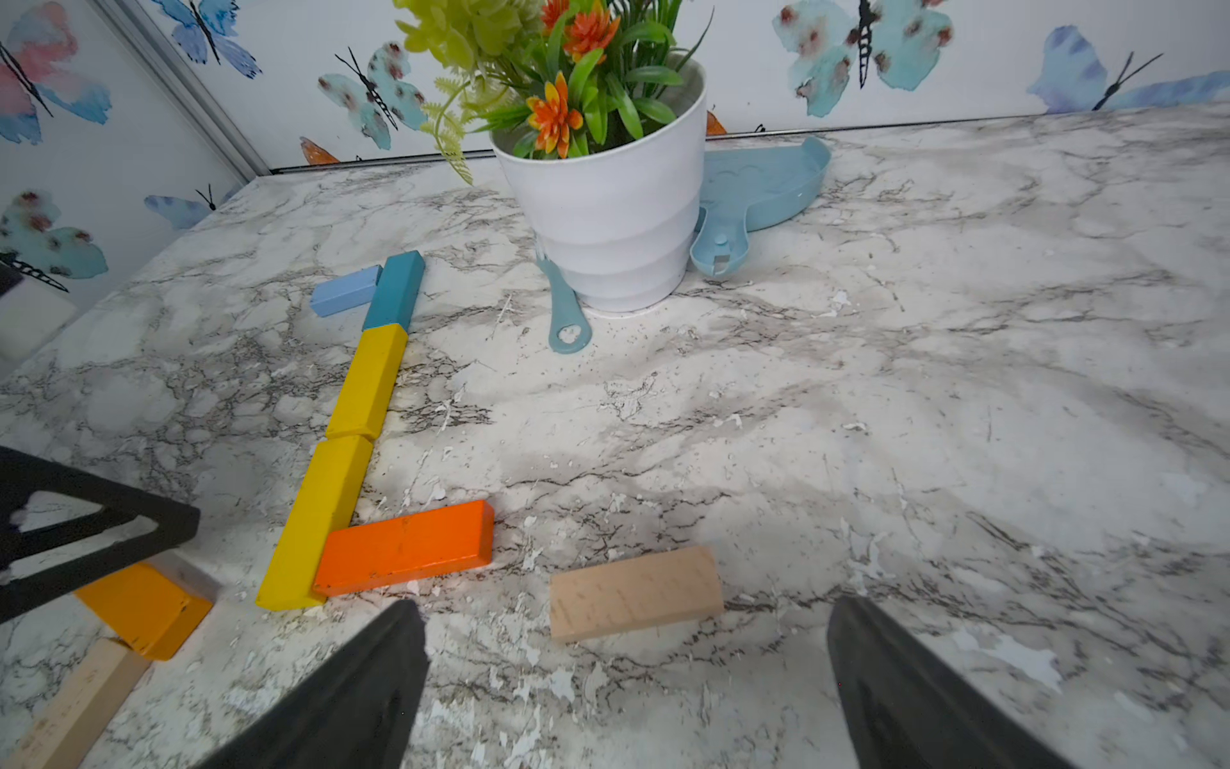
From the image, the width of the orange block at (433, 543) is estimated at 31 mm.
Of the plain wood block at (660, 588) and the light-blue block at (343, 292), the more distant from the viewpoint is the light-blue block.
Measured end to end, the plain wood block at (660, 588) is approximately 75 mm.
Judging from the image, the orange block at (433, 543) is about 93 mm long.
